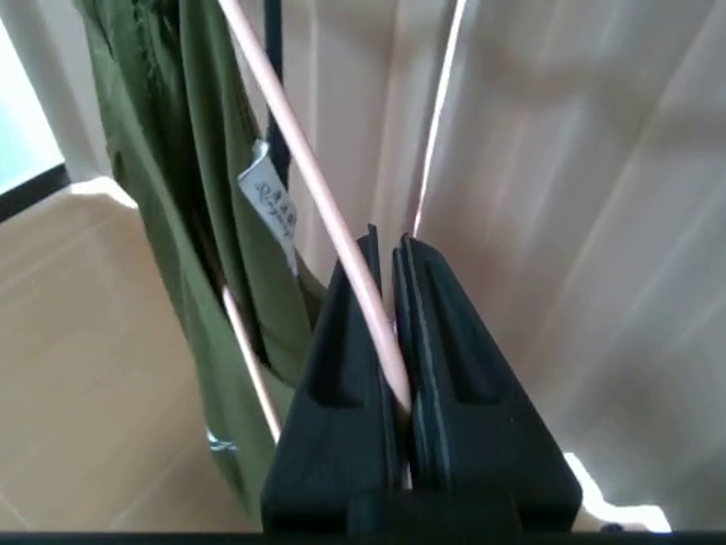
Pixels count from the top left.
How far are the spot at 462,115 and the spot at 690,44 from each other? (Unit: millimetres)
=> 264 mm
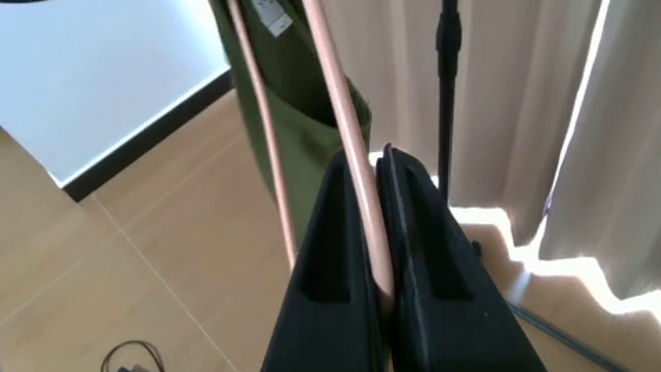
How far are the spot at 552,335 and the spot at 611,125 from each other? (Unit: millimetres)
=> 508 mm
